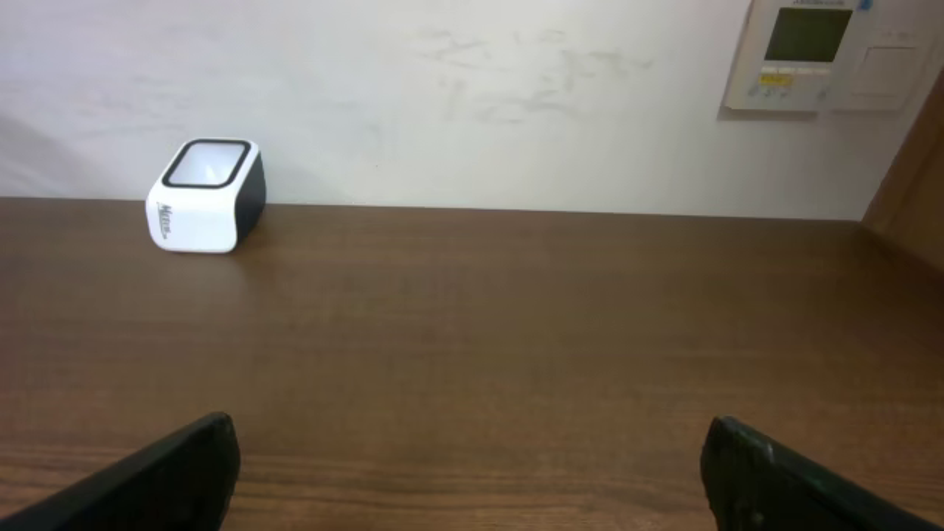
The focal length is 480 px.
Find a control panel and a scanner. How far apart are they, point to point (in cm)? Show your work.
Control panel: at (826, 55), depth ≈ 53.8 cm
Scanner: at (207, 195), depth ≈ 47.9 cm
Offset across the image ≈ 69.1 cm
Depth offset = 53.8 - 47.9 = 5.9 cm
Distance = √(offset across the image² + depth offset²) = √(69.1² + 5.9²) = 69.4 cm
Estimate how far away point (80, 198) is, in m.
0.613
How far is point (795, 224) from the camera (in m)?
0.633
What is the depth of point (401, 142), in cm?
58.9
